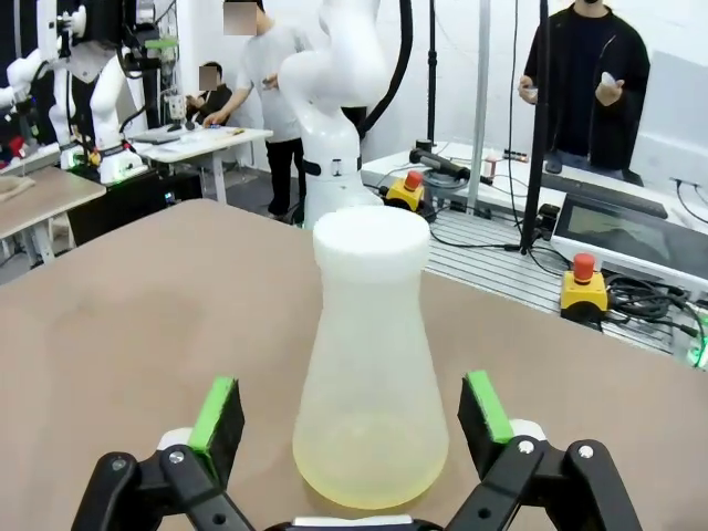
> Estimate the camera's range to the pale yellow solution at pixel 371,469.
The pale yellow solution at pixel 371,469 sits about 0.198 metres away.
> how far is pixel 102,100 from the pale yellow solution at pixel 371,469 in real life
Estimated: 1.681 metres.
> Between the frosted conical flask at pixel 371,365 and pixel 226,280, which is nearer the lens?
The frosted conical flask at pixel 371,365, I think.
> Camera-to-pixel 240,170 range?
Its depth is about 4.294 metres.
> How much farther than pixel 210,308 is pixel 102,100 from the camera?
Around 0.863 metres, I think.
